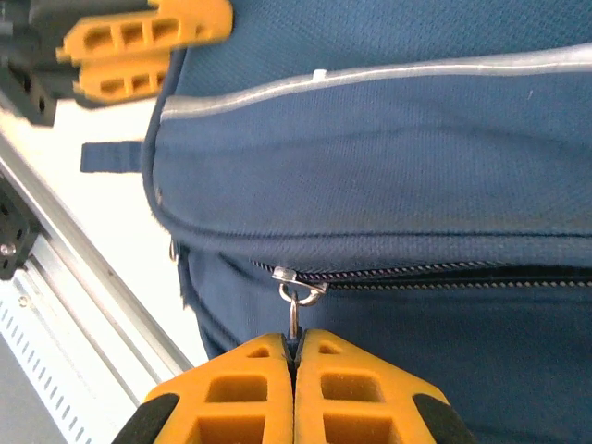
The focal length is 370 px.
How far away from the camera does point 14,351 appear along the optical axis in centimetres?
34.3

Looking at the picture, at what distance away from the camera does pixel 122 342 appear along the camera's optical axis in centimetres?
27.9

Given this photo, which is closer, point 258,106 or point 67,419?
point 258,106

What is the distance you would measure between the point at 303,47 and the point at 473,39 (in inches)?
2.14

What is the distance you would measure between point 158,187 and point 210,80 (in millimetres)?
46

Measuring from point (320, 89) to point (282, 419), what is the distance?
0.321 ft

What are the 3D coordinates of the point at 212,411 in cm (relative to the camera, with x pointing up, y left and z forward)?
(-3.1, 1.3, 5.9)

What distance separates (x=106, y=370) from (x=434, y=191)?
0.978 feet

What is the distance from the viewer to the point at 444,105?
0.339 feet

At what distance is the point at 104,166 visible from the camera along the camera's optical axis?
29.1 cm

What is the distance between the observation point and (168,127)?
5.08 inches

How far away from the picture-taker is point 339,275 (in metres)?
0.091

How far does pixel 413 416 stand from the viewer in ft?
0.186

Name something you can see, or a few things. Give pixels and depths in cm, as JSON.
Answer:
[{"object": "slider", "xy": [298, 277], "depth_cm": 9.2}]

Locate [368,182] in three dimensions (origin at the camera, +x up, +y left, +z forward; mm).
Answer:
(10, -20, 96)

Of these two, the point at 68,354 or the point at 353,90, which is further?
the point at 68,354

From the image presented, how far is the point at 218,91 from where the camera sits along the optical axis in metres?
0.131

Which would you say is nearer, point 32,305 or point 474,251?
point 474,251
